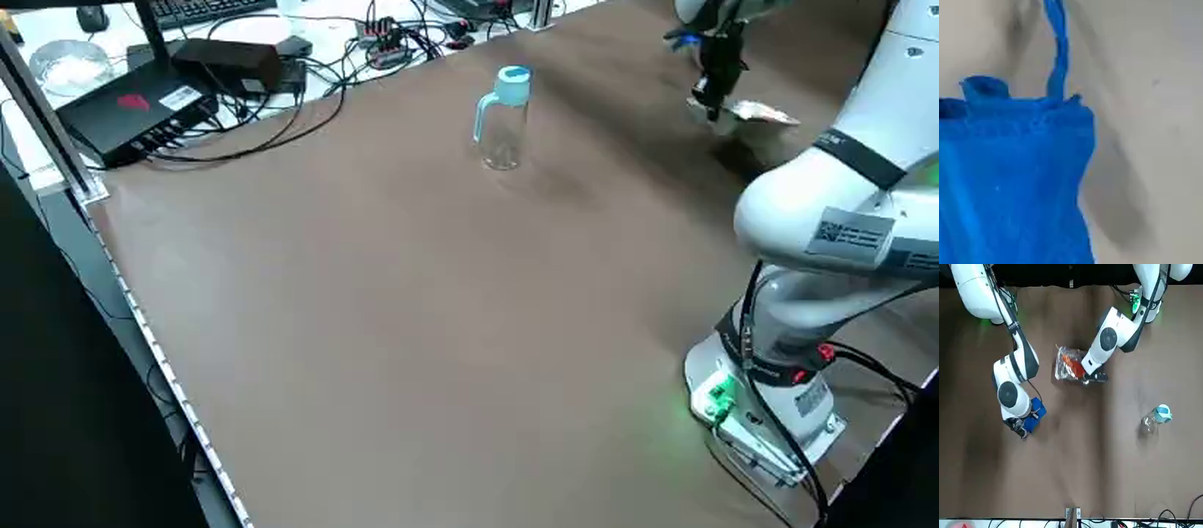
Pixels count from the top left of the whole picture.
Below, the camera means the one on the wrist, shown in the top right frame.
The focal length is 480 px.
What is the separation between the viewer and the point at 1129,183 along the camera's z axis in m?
0.266

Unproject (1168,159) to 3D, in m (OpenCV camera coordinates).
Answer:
(0.053, 0.015, 0.267)

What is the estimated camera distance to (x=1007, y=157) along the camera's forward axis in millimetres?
129

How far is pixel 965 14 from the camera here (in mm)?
236

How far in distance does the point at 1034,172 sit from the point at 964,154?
20 mm

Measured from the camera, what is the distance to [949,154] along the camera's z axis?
128 mm

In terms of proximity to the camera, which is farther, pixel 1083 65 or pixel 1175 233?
pixel 1175 233

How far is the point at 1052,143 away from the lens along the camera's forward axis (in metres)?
0.132

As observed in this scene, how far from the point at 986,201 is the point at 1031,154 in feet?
0.059

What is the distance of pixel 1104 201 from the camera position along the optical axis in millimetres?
266

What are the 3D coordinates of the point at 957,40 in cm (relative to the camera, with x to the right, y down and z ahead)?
(-5.7, -4.5, 23.8)

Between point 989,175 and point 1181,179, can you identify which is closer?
point 989,175

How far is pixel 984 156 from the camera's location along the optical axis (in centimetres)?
12.9

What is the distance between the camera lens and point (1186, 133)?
0.870 ft

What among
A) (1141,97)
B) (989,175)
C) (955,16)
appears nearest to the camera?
(989,175)

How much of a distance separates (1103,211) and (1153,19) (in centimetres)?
10.5

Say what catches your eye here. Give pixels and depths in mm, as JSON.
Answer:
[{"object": "dishcloth", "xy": [995, 194], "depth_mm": 131}]
